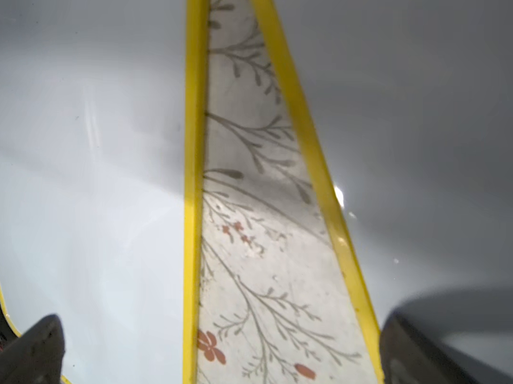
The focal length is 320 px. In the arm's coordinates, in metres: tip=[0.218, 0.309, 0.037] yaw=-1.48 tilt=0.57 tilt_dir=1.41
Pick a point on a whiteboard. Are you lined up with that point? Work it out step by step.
Whiteboard: pixel (64, 55)
Where the gripper would land: (270, 275)
Gap right in the image ≈ -0.102 m
Gap up in the image ≈ 0.071 m
Image right, in the arm's axes = (cos(yaw), sin(yaw)) = (cos(-1.48), sin(-1.48)) = (0.091, -0.996)
Image up, in the arm's axes = (-sin(yaw), cos(yaw)) = (0.996, 0.091)
Move = gap right × image right + gap up × image up = -0.102 × (0.091, -0.996) + 0.071 × (0.996, 0.091) = (0.061, 0.108) m
Goal = tip + move = (0.218, 0.309) + (0.061, 0.108) = (0.279, 0.417) m
Distance to move = √(0.061² + 0.108²) = 0.124 m
Lined up (within 0.02 m)? 0.124 ≥ 0.02, so no
